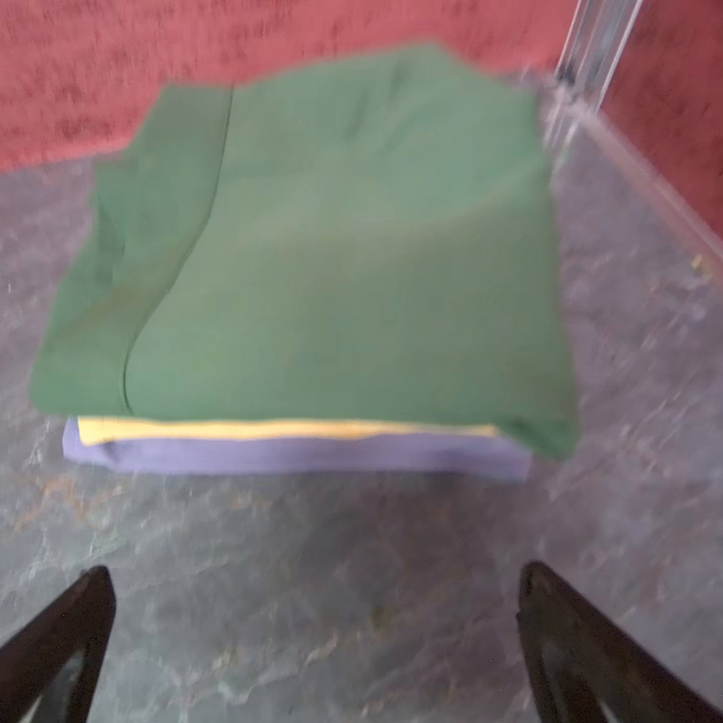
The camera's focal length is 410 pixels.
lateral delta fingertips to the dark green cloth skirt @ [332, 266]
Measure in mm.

Approximately 7 mm right.

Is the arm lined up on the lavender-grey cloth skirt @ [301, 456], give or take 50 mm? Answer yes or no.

Yes.

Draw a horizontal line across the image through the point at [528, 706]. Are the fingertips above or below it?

In the image, the fingertips are above the point at [528, 706].

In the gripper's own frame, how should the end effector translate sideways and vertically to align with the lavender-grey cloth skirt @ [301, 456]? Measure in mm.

Go 5 mm left and 30 mm down.

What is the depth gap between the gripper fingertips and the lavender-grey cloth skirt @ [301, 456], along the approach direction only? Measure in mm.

Roughly 83 mm ahead of the tips.

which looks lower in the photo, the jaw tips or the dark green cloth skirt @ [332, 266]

In the photo, the jaw tips appear lower than the dark green cloth skirt @ [332, 266].

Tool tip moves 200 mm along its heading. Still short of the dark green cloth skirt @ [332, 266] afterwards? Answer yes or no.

No.

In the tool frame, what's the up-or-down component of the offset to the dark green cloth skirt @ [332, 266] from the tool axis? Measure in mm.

Approximately 47 mm up.

